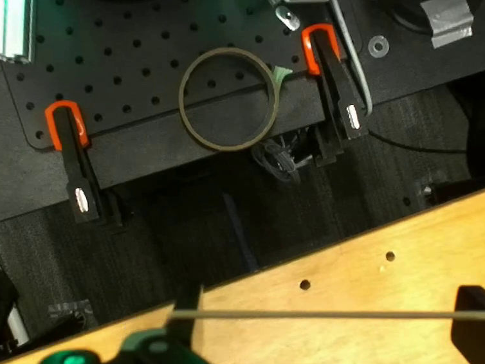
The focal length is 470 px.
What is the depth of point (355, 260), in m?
0.45
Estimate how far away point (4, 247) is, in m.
1.24
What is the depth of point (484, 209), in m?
0.45
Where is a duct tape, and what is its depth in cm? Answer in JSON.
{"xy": [272, 76], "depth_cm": 42.6}
